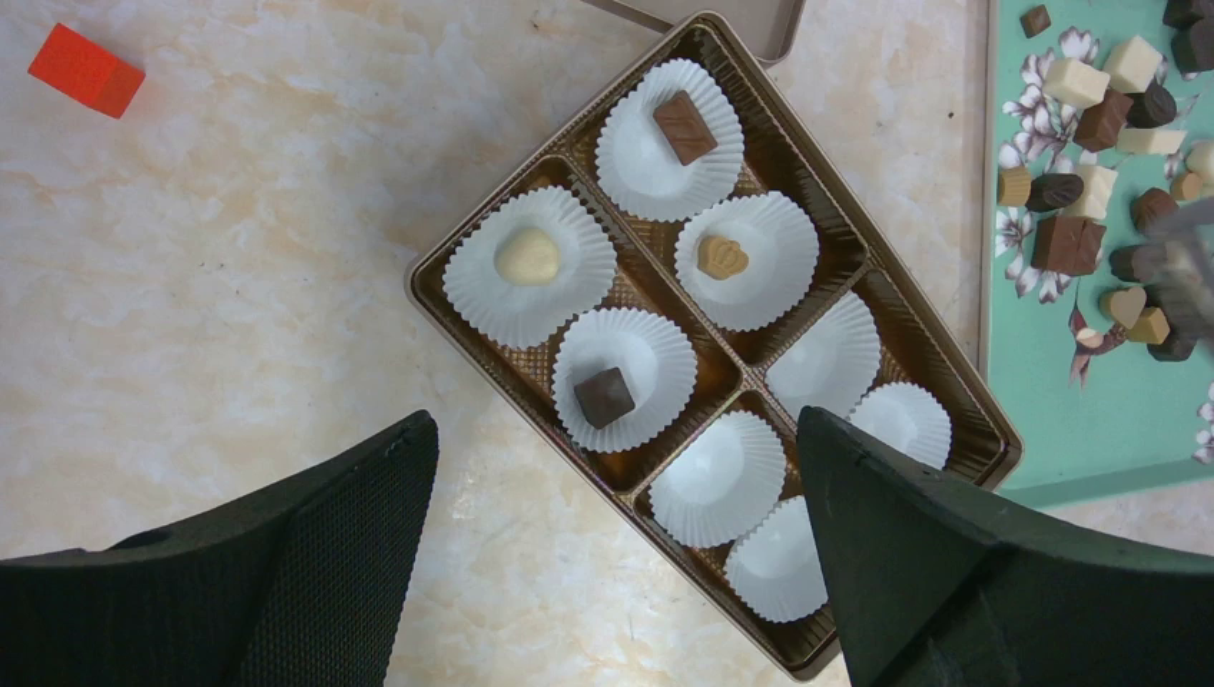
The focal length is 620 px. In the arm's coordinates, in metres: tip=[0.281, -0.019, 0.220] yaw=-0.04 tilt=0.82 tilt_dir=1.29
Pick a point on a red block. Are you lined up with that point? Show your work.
Red block: at (73, 65)
Going straight down, the gripper lands at: (531, 353)
Error right in the image ~ -0.194 m
Error up in the image ~ 0.127 m
Image right, in the arm's axes = (cos(yaw), sin(yaw)) = (cos(-0.04), sin(-0.04)) = (0.999, -0.040)
Image up, in the arm's axes = (-sin(yaw), cos(yaw)) = (0.040, 0.999)
Move = error right * image right + error up * image up = -0.194 * (0.999, -0.040) + 0.127 * (0.040, 0.999) = (-0.189, 0.135) m
Target = tip + move = (0.281, -0.019) + (-0.189, 0.135) = (0.092, 0.116) m
Length of the move = sqrt((-0.189)**2 + 0.135**2) = 0.232 m
Lined up (within 0.02 m)? 0.232 >= 0.02, so no
